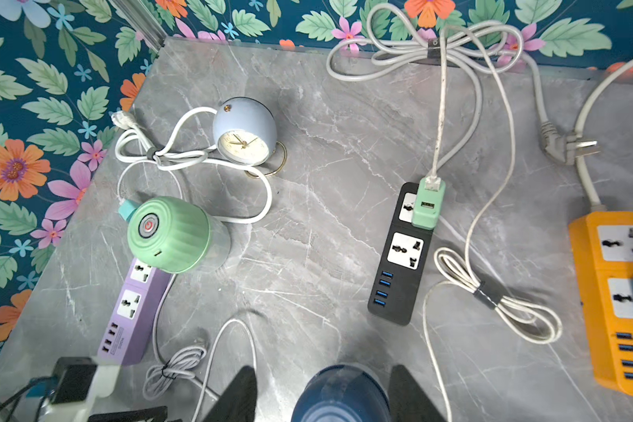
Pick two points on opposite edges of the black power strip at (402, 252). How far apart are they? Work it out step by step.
Physical span: about 4.7 cm
Edge pixels: (384, 247), (425, 259)
Span in the image = sqrt((425 - 384)^2 + (259 - 247)^2) = 43 px
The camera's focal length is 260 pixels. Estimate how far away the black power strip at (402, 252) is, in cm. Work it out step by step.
Distance from the camera = focal length * physical span / span in the image = 260 * 4.7 / 43 = 28.4 cm
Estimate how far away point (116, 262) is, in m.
0.457
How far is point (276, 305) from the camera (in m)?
0.361
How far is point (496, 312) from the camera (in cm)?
29.5
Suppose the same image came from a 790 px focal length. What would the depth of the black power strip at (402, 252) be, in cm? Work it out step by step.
Distance from the camera = focal length * physical span / span in the image = 790 * 4.7 / 43 = 86.3 cm
